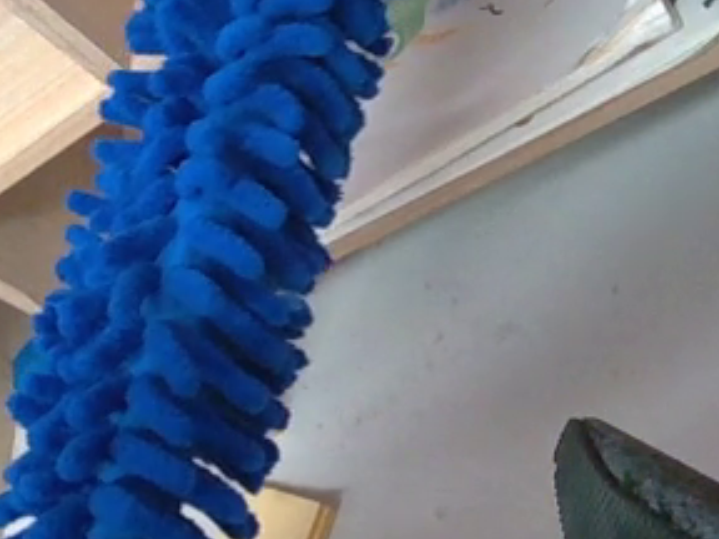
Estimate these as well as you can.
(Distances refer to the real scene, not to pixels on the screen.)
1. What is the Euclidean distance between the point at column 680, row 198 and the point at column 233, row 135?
0.308 m.
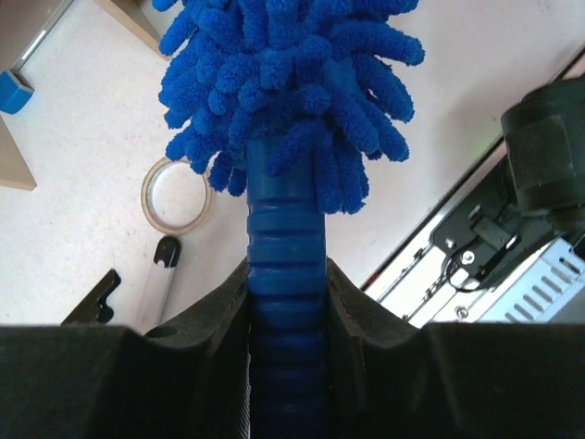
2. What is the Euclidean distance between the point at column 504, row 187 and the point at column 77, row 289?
0.486 m.
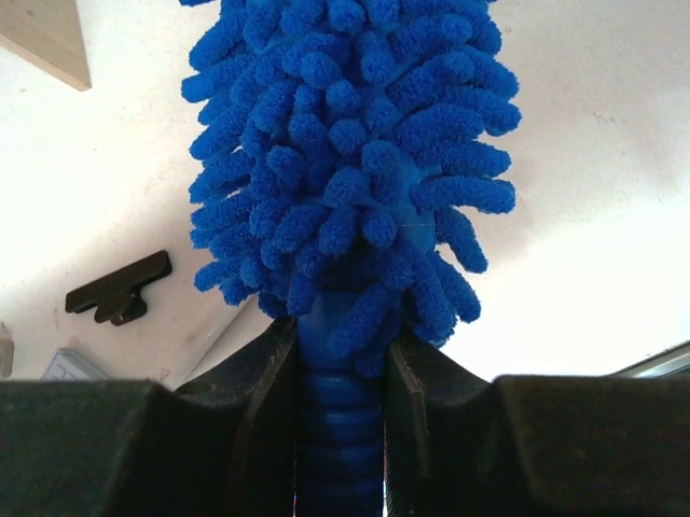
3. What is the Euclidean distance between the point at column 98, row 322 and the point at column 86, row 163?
0.144 m.
